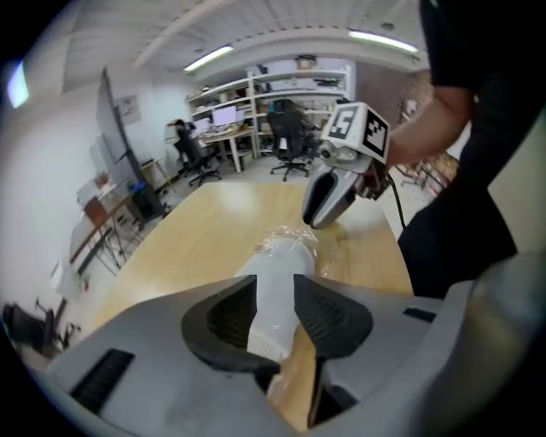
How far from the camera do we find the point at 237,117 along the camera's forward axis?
220.6 cm

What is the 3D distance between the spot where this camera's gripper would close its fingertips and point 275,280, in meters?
0.077

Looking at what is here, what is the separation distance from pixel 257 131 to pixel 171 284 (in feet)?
10.712

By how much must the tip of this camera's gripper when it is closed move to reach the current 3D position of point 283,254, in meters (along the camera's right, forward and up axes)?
(0.007, 0.098, -0.014)

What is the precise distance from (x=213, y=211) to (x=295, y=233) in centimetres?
23.3

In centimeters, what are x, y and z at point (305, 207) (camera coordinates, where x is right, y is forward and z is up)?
(5.4, 21.8, 1.1)

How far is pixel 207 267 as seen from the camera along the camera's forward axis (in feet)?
0.692

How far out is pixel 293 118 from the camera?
57.71 inches

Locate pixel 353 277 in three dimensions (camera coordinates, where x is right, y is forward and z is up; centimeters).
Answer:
(12.3, 17.0, -10.0)

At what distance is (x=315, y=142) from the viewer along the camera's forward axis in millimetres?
2099

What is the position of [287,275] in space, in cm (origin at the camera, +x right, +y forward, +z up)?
(2.0, 17.8, -9.0)

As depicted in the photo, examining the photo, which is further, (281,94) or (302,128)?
(281,94)

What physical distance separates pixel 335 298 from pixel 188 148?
2456 mm

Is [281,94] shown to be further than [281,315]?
Yes

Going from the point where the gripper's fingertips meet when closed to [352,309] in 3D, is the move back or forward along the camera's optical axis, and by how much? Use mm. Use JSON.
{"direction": "back", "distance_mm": 56}

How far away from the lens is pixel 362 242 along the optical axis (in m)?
0.215

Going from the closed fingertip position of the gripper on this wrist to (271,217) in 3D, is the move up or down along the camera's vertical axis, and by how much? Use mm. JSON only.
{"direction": "up", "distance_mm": 46}

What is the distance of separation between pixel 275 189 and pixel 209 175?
8.113 feet

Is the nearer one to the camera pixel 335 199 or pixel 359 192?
pixel 335 199

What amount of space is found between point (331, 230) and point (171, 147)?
3.661 meters

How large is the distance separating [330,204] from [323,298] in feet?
0.448

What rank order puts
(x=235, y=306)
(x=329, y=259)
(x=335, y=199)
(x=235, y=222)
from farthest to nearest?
(x=235, y=222) > (x=329, y=259) > (x=335, y=199) > (x=235, y=306)

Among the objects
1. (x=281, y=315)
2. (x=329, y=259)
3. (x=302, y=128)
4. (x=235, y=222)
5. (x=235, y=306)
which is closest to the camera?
(x=235, y=306)

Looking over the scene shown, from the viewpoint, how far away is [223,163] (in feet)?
9.966

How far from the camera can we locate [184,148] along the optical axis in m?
1.714

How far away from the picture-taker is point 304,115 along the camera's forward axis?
1518 millimetres

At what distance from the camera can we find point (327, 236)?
23.7 cm
